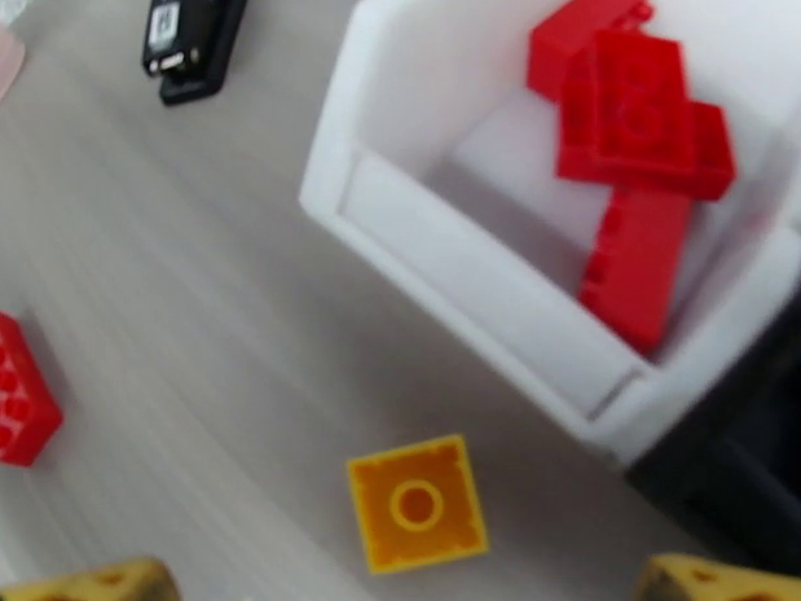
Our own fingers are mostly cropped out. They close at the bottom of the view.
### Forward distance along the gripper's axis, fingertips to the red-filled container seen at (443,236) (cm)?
7.5cm.

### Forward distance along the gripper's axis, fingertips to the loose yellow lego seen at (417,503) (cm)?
4.8cm.

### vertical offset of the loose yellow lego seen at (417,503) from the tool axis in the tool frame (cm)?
2.2cm down.

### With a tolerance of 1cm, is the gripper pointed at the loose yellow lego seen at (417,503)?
No.

